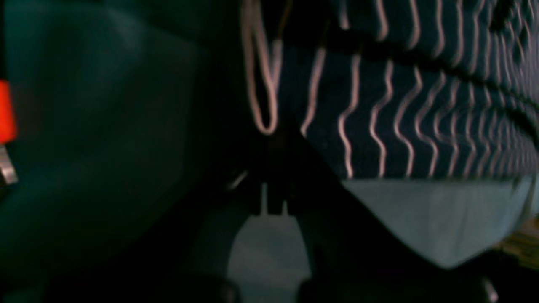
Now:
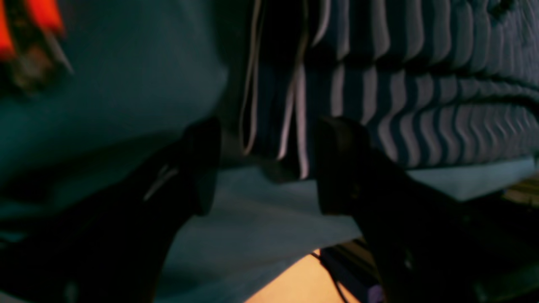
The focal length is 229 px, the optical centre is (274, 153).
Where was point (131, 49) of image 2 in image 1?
[103, 152]
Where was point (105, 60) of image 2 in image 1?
[68, 166]
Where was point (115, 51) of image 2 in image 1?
[82, 156]
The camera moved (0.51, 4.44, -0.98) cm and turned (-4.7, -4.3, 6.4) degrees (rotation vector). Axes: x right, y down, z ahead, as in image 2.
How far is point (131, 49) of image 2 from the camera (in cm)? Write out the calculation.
Match in image 1: (103, 152)
Lens distortion: small
Without the rotation = (103, 152) rotated by (4.7, 4.3, -6.4) degrees = (128, 151)
Shift in y = 151 − 49 = 102 px
Pixels from centre = 151 − 153 = -2 px
Depth = (focal length × move down − pixels from centre × move ahead) / shift = (229 × 4.44 − (-2) × (-0.98)) / 102 = (1016.76 − 1.96) / 102 = 1014.8 / 102 = 9.9 cm
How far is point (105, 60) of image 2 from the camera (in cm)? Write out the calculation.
Match in image 1: (68, 166)
Lens distortion: small
Without the rotation = (68, 166) rotated by (4.7, 4.3, -6.4) degrees = (100, 167)
Shift in y = 167 − 60 = 107 px
Pixels from centre = 167 − 153 = 14 px
Depth = (focal length × move down − pixels from centre × move ahead) / shift = (229 × 4.44 − 14 × (-0.98)) / 107 = (1016.76 − (-13.72)) / 107 = 1030.48 / 107 = 9.6 cm
